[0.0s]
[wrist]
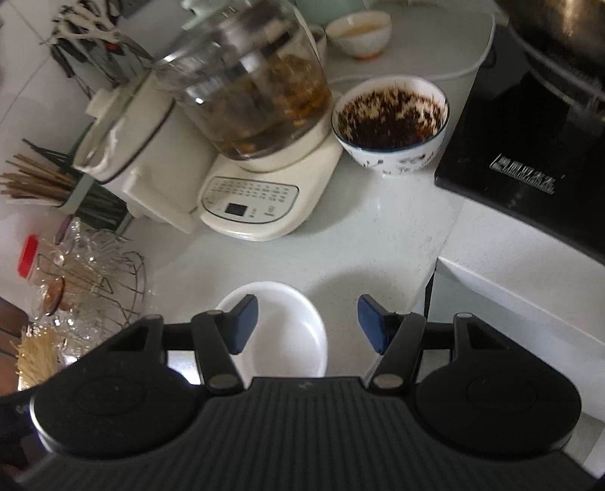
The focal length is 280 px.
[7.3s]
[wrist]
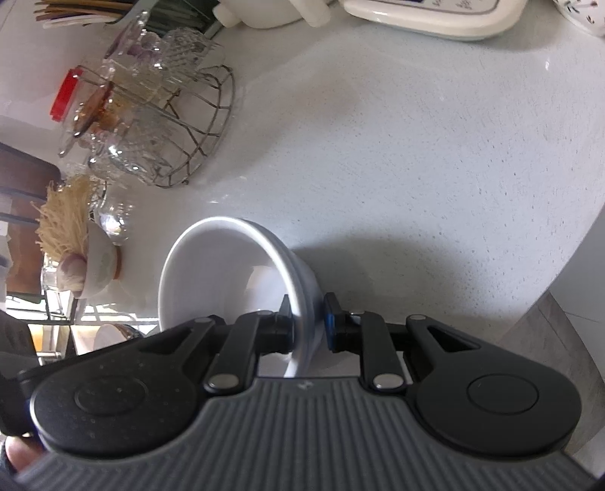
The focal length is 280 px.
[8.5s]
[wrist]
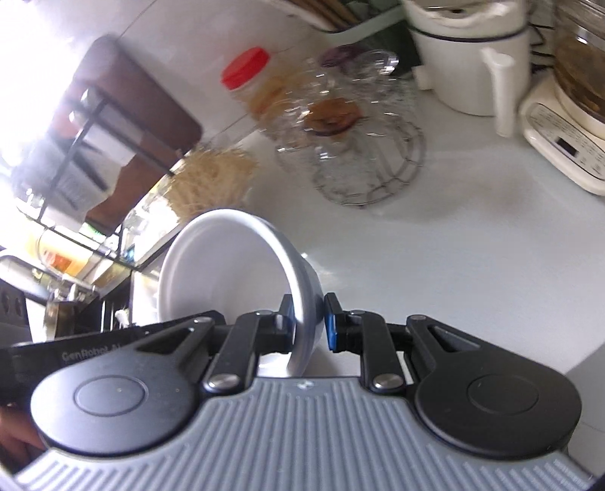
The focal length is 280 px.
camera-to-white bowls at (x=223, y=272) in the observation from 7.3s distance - 6.8 inches
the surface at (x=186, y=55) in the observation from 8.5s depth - 15.2 inches
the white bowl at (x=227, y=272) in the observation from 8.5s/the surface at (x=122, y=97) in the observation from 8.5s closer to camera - the white bowl at (x=227, y=272) in the observation from 8.5s
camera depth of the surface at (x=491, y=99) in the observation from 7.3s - 5.8 inches
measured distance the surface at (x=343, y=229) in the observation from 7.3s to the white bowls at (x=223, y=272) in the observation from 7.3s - 3.4 inches
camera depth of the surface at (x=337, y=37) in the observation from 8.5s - 13.1 inches
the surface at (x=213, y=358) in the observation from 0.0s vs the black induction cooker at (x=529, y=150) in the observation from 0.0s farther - the black induction cooker at (x=529, y=150) in the observation from 0.0s
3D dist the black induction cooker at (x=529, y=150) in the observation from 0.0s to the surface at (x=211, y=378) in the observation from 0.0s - 13.4 inches
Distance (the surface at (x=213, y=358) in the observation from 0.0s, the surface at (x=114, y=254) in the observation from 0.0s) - 14.4 inches
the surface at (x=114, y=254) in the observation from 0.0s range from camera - 13.0 inches
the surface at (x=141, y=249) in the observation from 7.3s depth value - 12.3 inches
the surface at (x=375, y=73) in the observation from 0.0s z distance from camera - 15.0 inches
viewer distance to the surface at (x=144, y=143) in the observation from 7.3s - 8.5 inches
